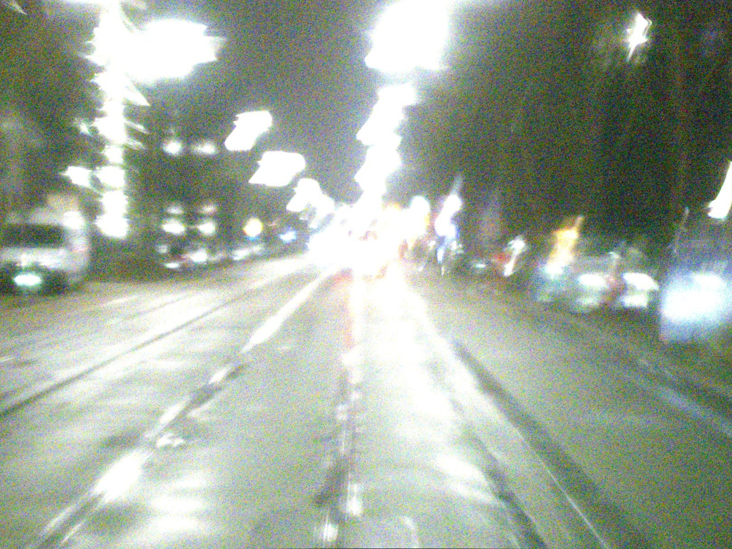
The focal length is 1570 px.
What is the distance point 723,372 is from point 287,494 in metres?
9.55

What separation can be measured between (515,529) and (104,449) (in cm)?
393

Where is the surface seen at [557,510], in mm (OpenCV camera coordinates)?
(1108, 1356, 9070)

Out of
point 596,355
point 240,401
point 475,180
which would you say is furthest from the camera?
point 475,180

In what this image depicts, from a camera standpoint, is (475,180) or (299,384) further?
(475,180)

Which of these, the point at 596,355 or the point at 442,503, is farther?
the point at 596,355

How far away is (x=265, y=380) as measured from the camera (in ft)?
53.5

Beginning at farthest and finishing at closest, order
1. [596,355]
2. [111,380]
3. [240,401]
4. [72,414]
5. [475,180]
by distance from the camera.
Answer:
[475,180] > [596,355] > [111,380] > [240,401] > [72,414]

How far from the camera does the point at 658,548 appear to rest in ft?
26.2

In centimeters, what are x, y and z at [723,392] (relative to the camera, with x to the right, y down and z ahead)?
(377, 124, 1652)

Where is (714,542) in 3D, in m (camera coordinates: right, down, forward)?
(1.82, 1.39, 8.15)

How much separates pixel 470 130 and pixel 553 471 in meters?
64.1

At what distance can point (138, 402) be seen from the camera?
47.8ft

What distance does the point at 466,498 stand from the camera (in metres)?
9.24

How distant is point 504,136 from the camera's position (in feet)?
242

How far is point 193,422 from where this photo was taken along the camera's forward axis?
41.5 ft

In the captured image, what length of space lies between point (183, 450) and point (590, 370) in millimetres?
8326

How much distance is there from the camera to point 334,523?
843 cm

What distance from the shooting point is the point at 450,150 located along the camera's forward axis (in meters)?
74.1

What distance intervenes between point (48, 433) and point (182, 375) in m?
5.04

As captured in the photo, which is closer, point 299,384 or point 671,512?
point 671,512

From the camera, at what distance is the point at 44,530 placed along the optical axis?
828 centimetres

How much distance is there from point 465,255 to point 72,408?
61506 millimetres
